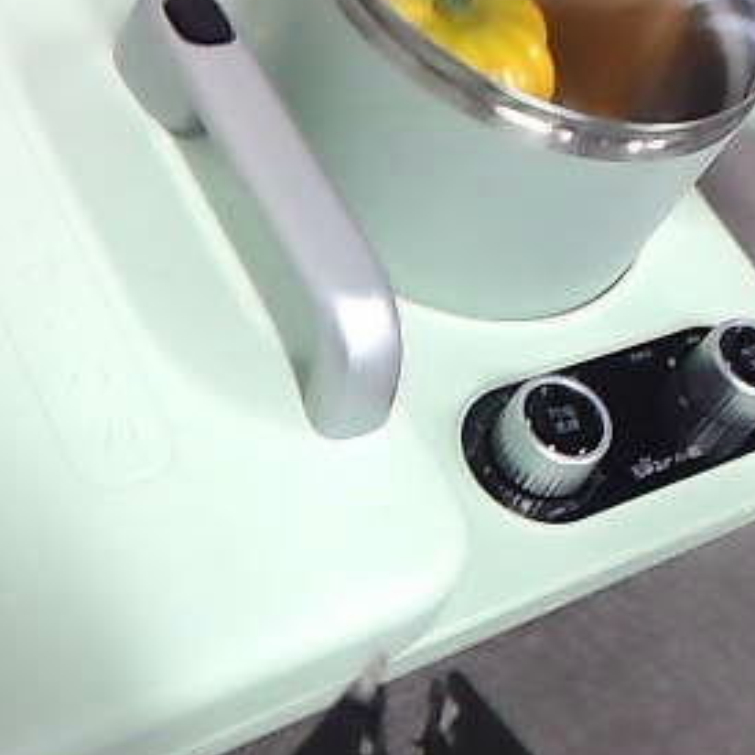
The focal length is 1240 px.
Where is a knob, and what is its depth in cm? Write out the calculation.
Position in the image: (550, 429)
Opposite edges: (519, 484), (584, 385)
Size in pixels = √((584 − 519)² + (484 − 385)²) = 118 px
Real size ≈ 3.7 cm
Depth = focal length × real size ÷ size in pixels = 1240 × 3.7 ÷ 118 = 38.9 cm
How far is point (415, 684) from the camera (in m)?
0.40
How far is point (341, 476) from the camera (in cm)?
32.5
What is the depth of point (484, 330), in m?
0.41
